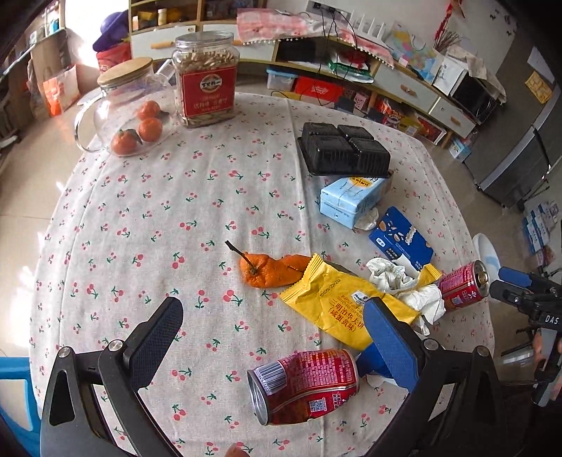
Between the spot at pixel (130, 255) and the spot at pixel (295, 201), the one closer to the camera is the spot at pixel (130, 255).
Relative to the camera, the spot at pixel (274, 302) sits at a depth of one hundred ninety-six millimetres.
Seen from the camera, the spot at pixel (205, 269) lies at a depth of two hundred millimetres.
